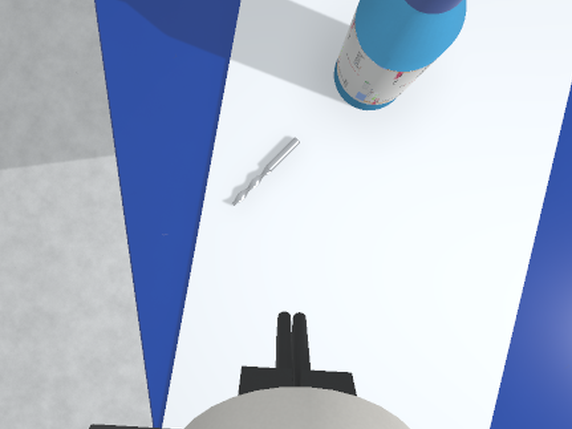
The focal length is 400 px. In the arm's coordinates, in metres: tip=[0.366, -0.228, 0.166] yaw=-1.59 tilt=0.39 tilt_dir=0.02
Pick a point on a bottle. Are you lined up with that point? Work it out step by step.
Bottle: pixel (393, 45)
Spot straight below the gripper: (285, 277)
Gap right in the picture ≈ 0.042 m
Gap up in the picture ≈ 0.124 m
Picture right, in the arm's axes = (cos(yaw), sin(yaw)) = (cos(-1.59), sin(-1.59)) = (-0.019, -1.000)
Picture up, in the arm's axes = (-sin(yaw), cos(yaw)) = (1.000, -0.019)
Move = gap right × picture right + gap up × picture up = 0.042 × (-0.019, -1.000) + 0.124 × (1.000, -0.019) = (0.123, -0.044) m
Target = tip + move = (0.366, -0.228) + (0.123, -0.044) = (0.489, -0.272) m
Distance to move = √(0.123² + (-0.044)²) = 0.131 m
Lined up (within 0.02 m)? 0.131 ≥ 0.02, so no
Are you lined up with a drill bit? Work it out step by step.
Drill bit: pixel (267, 169)
Spot straight below the gripper: (285, 277)
Gap right in the picture ≈ -0.016 m
Gap up in the picture ≈ 0.075 m
Picture right, in the arm's axes = (cos(yaw), sin(yaw)) = (cos(-1.59), sin(-1.59)) = (-0.019, -1.000)
Picture up, in the arm's axes = (-sin(yaw), cos(yaw)) = (1.000, -0.019)
Move = gap right × picture right + gap up × picture up = -0.016 × (-0.019, -1.000) + 0.075 × (1.000, -0.019) = (0.075, 0.015) m
Target = tip + move = (0.366, -0.228) + (0.075, 0.015) = (0.441, -0.213) m
Distance to move = √(0.075² + 0.015²) = 0.076 m
Lined up (within 0.02 m)? 0.076 ≥ 0.02, so no
